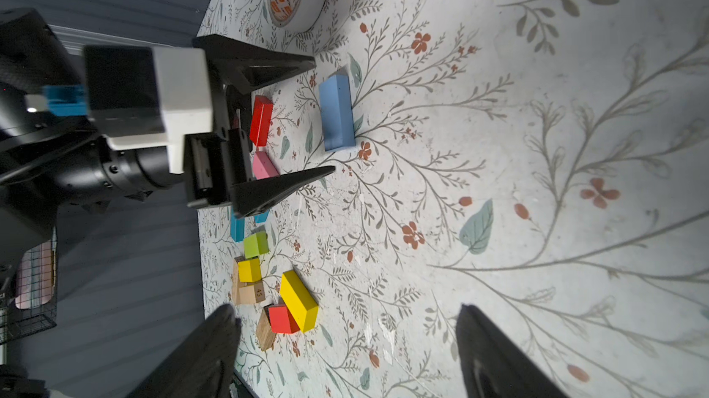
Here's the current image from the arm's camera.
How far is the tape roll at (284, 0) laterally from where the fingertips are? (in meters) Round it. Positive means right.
-0.08
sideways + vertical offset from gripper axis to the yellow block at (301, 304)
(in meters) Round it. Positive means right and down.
[-0.05, 0.18]
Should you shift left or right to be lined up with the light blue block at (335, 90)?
left
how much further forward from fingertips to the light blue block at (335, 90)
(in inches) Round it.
7
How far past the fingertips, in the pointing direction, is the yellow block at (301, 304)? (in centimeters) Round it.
15
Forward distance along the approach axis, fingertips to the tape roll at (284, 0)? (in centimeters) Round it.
31
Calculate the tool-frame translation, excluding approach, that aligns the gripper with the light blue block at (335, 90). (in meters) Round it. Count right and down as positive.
[-0.01, -0.03]
